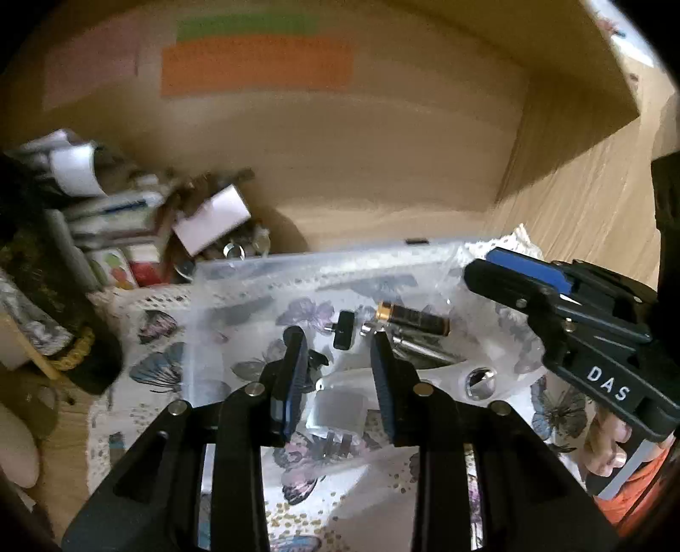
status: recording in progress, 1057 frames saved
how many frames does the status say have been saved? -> 1057 frames
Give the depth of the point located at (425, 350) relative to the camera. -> about 21.8 cm
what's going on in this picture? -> a gripper hovers above a see-through tray holding a few small items, with a dark bottle and assorted clutter off to the left.
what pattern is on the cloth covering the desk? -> it's a pale cloth printed with butterflies.
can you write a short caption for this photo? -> black grippers reach over a clear plastic bin of small odds and ends on a wooden desk.
